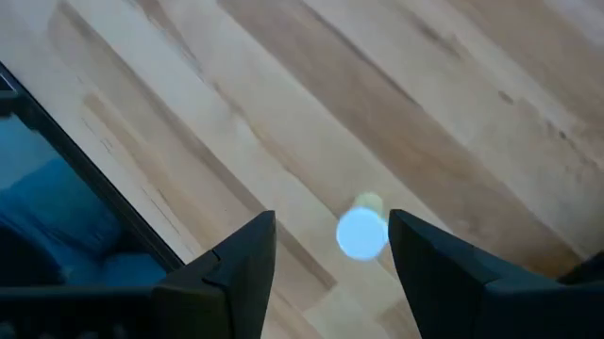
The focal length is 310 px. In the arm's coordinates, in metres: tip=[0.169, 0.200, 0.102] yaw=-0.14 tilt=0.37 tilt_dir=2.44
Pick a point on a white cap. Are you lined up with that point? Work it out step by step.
White cap: pixel (361, 232)
Spot straight below the gripper: (373, 171)
Offset right in the image ≈ 0.001 m
Offset up in the image ≈ -0.024 m
Image right, in the arm's axes = (cos(yaw), sin(yaw)) = (cos(-0.14), sin(-0.14)) = (0.990, -0.140)
Image up, in the arm's axes = (-sin(yaw), cos(yaw)) = (0.140, 0.990)
Move = offset right × image right + offset up × image up = 0.001 × (0.990, -0.140) + (-0.024) × (0.140, 0.990) = (-0.002, -0.024) m
New position = tip + move = (0.169, 0.200) + (-0.002, -0.024) = (0.167, 0.176) m
Length of the move = √((-0.002)² + (-0.024)²) = 0.024 m
Lined up (within 0.02 m)? 0.024 ≥ 0.02, so no
